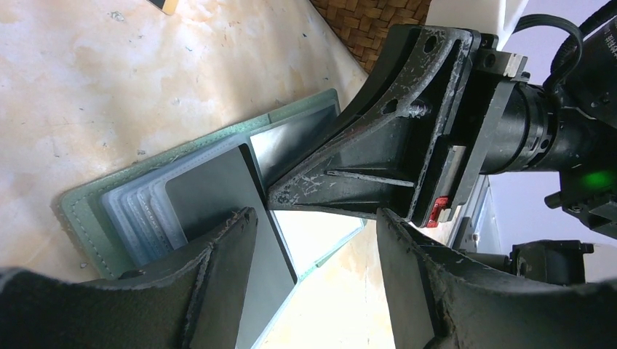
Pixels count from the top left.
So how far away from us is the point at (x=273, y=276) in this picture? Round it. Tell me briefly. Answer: 18 cm, roughly.
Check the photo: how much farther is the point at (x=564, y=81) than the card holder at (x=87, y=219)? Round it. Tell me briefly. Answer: Just about 6 cm.
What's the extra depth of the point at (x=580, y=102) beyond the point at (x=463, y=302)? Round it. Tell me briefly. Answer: Close to 11 cm.
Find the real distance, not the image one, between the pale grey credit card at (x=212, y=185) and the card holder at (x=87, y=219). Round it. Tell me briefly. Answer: roughly 5 cm
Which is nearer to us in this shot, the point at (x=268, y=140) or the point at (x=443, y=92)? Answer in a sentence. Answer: It looks like the point at (x=443, y=92) is nearer.
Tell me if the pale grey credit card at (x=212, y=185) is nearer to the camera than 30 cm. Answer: Yes
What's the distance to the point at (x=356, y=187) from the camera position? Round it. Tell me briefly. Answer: Roughly 18 cm from the viewpoint.
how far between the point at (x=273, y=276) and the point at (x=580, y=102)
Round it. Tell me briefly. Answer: Best guess: 19 cm.
